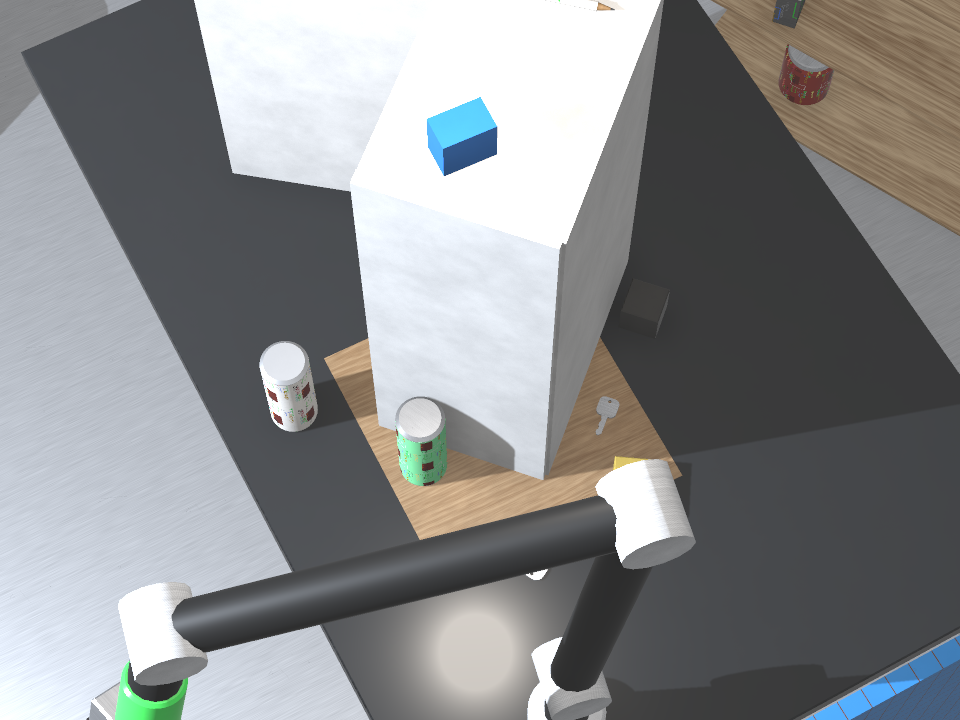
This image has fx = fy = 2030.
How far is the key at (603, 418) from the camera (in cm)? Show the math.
True span ≈ 4.5 cm
Endpoints: (598, 434), (610, 398)
Apparent span = √((610 - 598)² + (434 - 398)²) = 38 px
Distance from the camera = focal length · true span / apparent span = 2030 · 4.5 / 38 = 240.4 cm
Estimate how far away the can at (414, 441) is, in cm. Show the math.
True span ≈ 5.1 cm
Endpoints: (397, 443), (445, 438)
Apparent span = √((445 - 397)² + (443 - 438)²) = 48 px
Distance from the camera = focal length · true span / apparent span = 2030 · 5.1 / 48 = 215.7 cm
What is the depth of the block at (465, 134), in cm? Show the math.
True span ≈ 6.1 cm
Endpoints: (430, 149), (494, 123)
Apparent span = √((494 - 430)² + (149 - 123)²) = 69 px
Distance from the camera = focal length · true span / apparent span = 2030 · 6.1 / 69 = 179.5 cm
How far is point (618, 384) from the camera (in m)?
2.303
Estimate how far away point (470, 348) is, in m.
2.009
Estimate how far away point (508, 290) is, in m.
1.866
